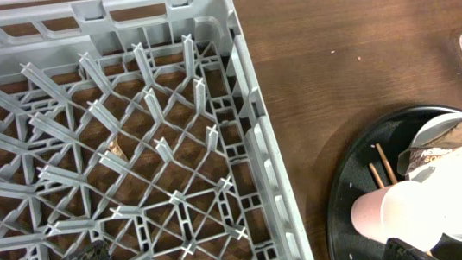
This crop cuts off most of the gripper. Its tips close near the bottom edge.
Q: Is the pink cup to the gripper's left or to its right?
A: Right
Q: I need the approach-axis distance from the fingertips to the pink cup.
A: 6.8 inches
